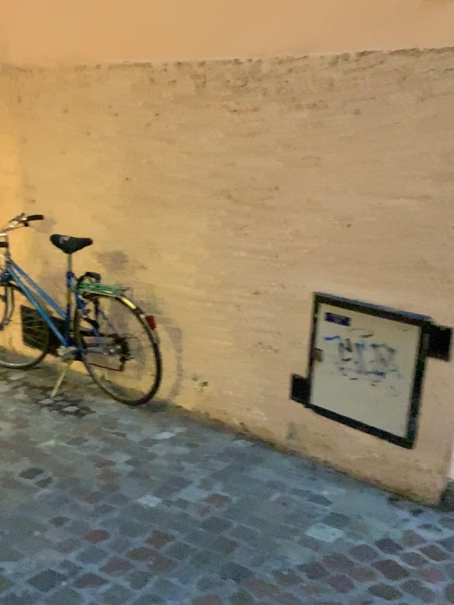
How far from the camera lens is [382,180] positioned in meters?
2.71

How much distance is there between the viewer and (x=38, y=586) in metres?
2.13

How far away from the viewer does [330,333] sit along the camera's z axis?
299cm

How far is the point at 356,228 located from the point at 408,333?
0.46m

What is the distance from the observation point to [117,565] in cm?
227

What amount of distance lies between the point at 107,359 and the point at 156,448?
1.06 meters

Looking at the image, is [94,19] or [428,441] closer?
[428,441]

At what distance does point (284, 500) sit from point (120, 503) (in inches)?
25.6

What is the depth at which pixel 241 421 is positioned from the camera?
3.46m

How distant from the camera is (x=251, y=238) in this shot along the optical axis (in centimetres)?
323

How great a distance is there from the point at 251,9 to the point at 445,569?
2322 mm

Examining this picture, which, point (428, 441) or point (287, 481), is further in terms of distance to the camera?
point (287, 481)

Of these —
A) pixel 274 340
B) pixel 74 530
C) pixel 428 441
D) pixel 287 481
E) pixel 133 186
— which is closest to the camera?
pixel 74 530

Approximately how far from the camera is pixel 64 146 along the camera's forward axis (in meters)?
4.15

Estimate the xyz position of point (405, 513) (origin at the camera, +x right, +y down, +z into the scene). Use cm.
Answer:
(68, 81, 268)

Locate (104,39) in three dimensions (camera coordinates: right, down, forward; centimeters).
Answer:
(-65, -139, 374)

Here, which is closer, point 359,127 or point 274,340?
point 359,127

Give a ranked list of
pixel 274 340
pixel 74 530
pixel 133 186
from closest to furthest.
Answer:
pixel 74 530 < pixel 274 340 < pixel 133 186

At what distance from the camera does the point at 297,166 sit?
2.99 meters

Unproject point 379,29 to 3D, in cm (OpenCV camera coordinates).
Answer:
(55, -100, 264)

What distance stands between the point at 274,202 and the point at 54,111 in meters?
1.76

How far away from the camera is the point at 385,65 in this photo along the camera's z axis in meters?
2.64

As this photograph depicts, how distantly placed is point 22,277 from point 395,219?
2.49 m
